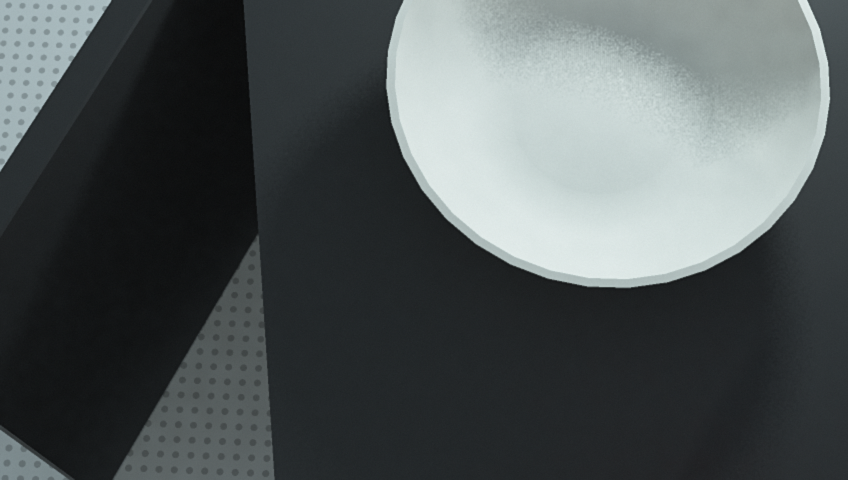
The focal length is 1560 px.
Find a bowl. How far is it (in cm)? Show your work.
Pixel: (609, 127)
Edges: (399, 144), (820, 144)
Apparent size = 820 - 399 = 421 px
Actual size ≈ 14.5 cm
Distance = focal length * actual size / apparent size = 1560 * 14.5 / 421 = 53.7 cm
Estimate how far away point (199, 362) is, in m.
0.89
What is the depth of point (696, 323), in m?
0.56
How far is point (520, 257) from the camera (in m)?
0.53
